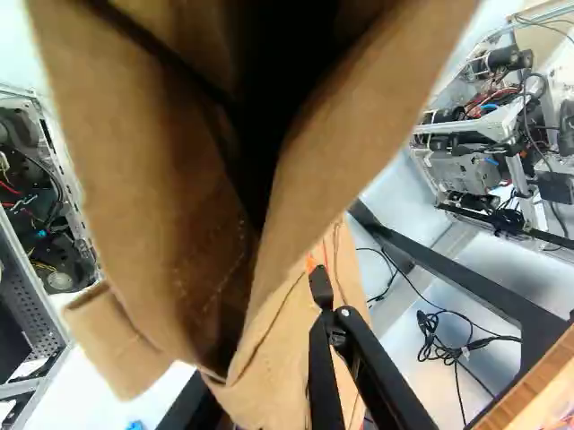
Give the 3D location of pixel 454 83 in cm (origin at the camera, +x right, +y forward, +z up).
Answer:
(57.2, 75.2, 50.1)

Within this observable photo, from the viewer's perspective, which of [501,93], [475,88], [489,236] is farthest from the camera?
[489,236]

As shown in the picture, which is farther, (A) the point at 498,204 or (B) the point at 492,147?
(A) the point at 498,204

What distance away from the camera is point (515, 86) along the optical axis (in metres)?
0.630

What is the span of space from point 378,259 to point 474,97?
71.0 centimetres

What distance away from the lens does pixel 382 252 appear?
3.346 ft

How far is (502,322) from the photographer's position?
685mm

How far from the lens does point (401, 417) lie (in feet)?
0.253

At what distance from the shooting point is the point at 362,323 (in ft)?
0.387

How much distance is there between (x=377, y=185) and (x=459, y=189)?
29.1 cm

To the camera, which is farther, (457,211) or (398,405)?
(457,211)

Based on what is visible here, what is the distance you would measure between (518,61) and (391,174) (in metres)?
0.502

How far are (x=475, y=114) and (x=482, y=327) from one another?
2.268 feet

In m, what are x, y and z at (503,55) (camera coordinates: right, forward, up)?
(0.677, 0.661, 0.543)

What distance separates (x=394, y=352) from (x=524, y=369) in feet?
2.555

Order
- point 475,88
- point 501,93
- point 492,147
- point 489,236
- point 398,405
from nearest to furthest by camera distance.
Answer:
point 398,405
point 492,147
point 501,93
point 475,88
point 489,236

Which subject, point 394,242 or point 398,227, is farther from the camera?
point 398,227

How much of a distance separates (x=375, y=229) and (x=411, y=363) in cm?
56.8

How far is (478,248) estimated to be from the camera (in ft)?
3.133

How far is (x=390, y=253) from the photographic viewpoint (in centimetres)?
98.9

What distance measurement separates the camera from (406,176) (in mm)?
911

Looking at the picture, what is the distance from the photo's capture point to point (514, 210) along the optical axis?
0.704m

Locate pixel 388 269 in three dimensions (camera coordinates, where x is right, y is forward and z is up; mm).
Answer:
(473, 1070, -228)
